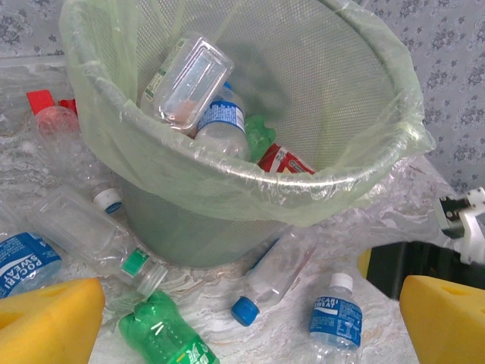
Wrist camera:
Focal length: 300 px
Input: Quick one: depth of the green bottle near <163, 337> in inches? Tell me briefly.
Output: Approximately 12 inches.
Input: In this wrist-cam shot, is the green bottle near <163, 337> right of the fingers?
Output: no
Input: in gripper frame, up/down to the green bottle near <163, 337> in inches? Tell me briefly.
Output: Just 8 inches down.
